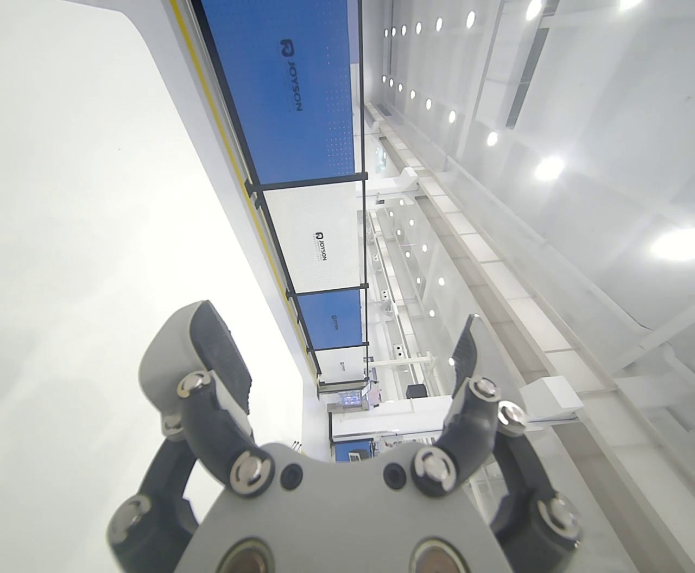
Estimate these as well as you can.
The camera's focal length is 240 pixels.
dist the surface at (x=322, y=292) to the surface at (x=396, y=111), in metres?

6.256 metres.

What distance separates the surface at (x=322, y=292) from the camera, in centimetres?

237.4 centimetres.

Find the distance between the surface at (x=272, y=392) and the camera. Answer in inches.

25.7 inches.

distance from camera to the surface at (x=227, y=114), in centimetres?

161.8 centimetres.

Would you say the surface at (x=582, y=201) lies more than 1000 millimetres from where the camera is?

Yes.

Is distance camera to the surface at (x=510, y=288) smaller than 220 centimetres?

No.

